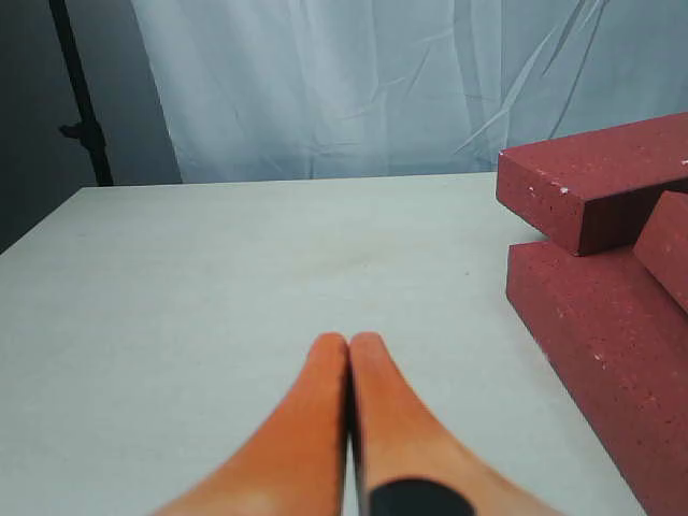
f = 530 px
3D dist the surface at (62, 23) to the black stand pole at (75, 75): 6.5 cm
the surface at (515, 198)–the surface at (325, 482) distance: 43.5 cm
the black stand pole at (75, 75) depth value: 71.0 cm
